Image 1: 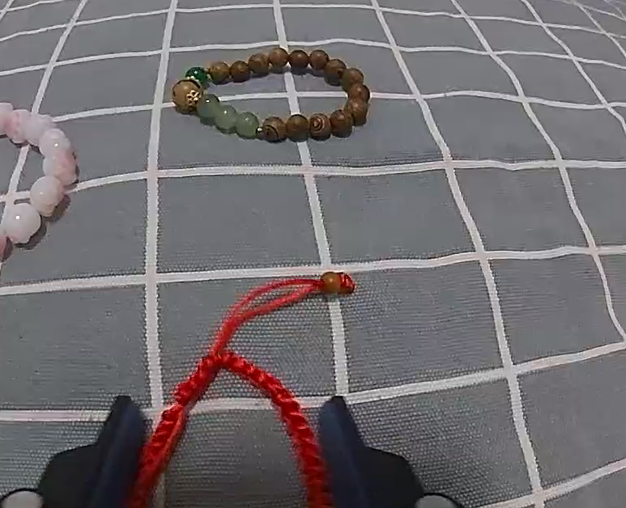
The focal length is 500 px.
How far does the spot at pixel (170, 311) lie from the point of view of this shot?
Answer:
12.8 centimeters
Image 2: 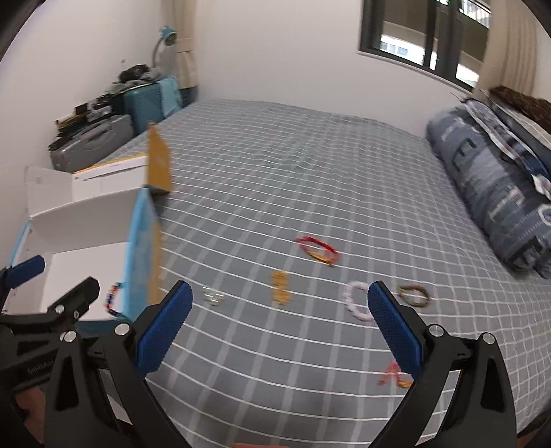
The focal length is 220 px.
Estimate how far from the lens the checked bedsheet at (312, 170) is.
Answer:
66.9 centimeters
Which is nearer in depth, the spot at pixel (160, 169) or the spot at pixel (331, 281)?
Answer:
the spot at pixel (331, 281)
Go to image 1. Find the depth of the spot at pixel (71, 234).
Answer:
13.7 centimeters
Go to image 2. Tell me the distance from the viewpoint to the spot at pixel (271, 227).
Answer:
45.0 centimeters
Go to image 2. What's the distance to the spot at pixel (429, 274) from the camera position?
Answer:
35.8 centimeters
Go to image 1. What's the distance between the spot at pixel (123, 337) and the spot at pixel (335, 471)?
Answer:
6.6 centimeters
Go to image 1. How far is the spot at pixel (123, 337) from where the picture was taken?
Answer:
12.2 centimeters
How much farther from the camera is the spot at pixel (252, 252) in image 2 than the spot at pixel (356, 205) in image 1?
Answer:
23.6 centimeters
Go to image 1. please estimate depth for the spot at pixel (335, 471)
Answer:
9.3 centimeters
